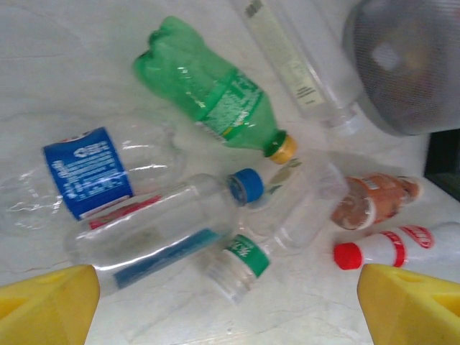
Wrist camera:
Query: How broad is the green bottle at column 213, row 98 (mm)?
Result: 57 millimeters
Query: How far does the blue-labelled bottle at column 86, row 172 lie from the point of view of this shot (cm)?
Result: 17.7 centimeters
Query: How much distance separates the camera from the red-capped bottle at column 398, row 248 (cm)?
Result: 32.7 centimeters
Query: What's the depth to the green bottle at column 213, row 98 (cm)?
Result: 22.4 centimeters
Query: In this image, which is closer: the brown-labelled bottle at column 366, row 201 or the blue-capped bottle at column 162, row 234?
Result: The blue-capped bottle
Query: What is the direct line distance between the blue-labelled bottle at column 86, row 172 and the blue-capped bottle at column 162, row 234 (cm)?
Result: 6.7 centimeters
